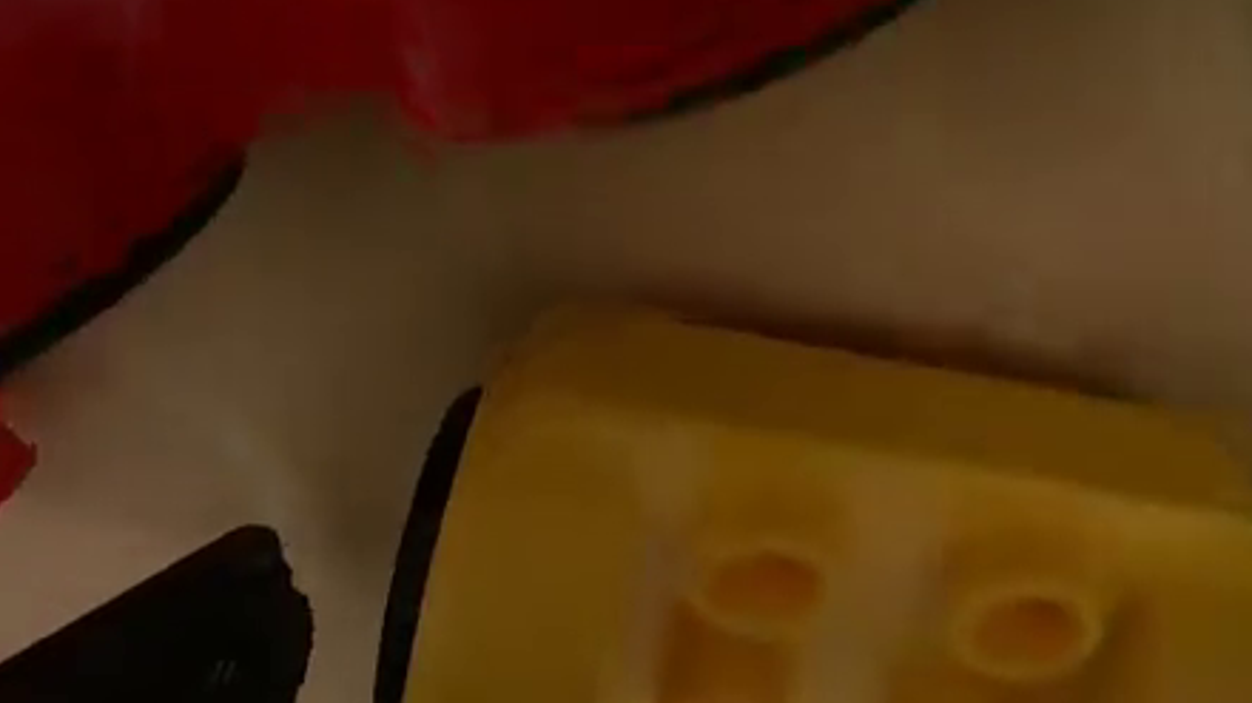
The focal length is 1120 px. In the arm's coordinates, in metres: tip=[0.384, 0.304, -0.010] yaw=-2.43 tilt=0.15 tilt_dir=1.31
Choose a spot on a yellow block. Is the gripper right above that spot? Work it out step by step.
Yellow block: pixel (860, 638)
Spot straight below the gripper: (789, 596)
Gap right in the picture ≈ 0.006 m
Gap up in the picture ≈ 0.017 m, after correcting for the viewing angle (in raw pixels, the point is below the landing spot)
Picture right, in the arm's axes = (cos(yaw), sin(yaw)) = (cos(-2.43), sin(-2.43)) = (-0.757, -0.653)
Picture up, in the arm's axes = (-sin(yaw), cos(yaw)) = (0.653, -0.757)
Move = gap right · picture right + gap up · picture up = 0.006 · (-0.757, -0.653) + 0.017 · (0.653, -0.757) = (0.007, -0.017) m
Target = tip + move = (0.384, 0.304) + (0.007, -0.017) = (0.391, 0.287) m
Length of the move = √(0.007² + (-0.017)²) = 0.018 m
Lined up (within 0.02 m)? 0.018 < 0.02, so yes
